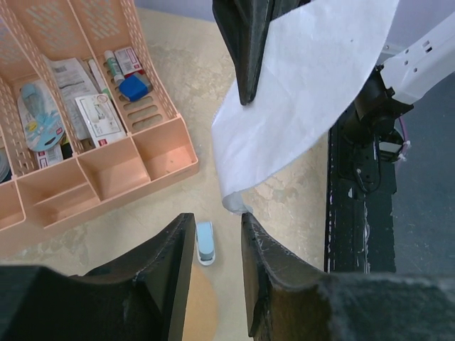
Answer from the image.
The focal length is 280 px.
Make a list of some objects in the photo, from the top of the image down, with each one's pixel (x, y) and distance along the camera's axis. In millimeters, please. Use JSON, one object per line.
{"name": "small white tube", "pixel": [116, 72], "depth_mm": 536}
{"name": "pink plastic organizer", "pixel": [157, 153], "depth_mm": 485}
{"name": "light blue eraser", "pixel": [205, 240], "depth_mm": 401}
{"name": "round wooden board", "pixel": [201, 315], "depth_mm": 245}

